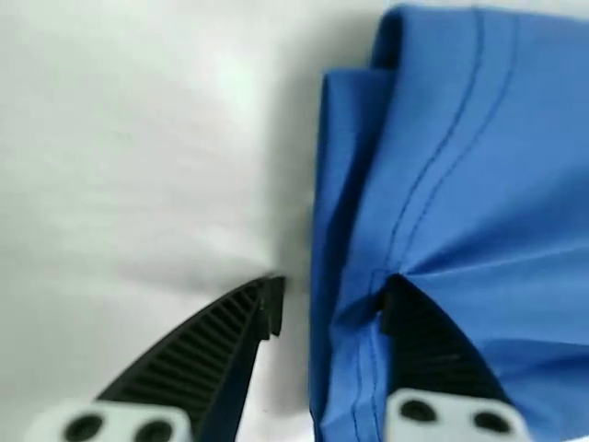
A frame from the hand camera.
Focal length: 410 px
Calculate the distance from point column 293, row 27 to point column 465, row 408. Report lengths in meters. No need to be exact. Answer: roughly 0.09 meters
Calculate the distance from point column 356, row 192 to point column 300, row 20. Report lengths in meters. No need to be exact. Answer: roughly 0.05 meters
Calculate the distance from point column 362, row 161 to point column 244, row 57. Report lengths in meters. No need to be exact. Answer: roughly 0.04 meters
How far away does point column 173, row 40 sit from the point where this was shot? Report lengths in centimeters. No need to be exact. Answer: It's about 11 centimeters away.
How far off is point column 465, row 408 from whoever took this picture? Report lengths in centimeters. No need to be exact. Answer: Approximately 7 centimeters.
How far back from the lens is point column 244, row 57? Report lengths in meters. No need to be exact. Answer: Somewhere near 0.11 meters.
